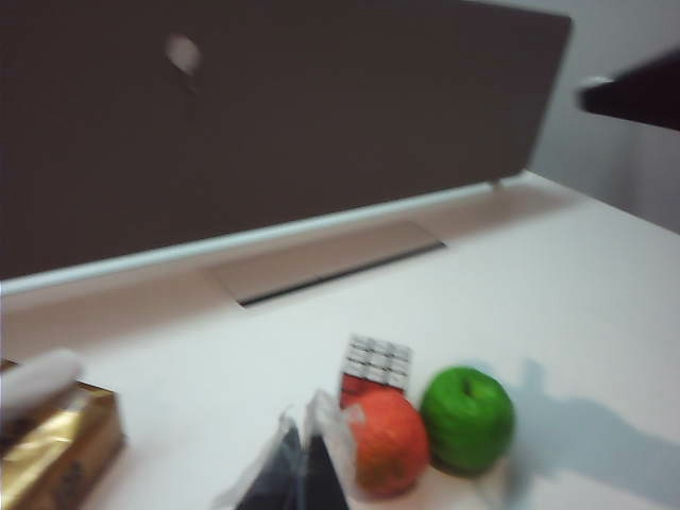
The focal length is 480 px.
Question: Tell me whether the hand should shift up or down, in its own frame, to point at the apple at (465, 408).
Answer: You'd move down.

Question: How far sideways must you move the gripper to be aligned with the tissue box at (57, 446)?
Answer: Looks like 7.2 in to the left.

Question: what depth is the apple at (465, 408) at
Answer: It's about 15.2 in away.

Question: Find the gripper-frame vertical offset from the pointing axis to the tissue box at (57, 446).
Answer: It's 7.3 in down in the gripper's frame.

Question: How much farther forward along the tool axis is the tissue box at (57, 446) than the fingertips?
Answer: About 5.9 in, forward only.

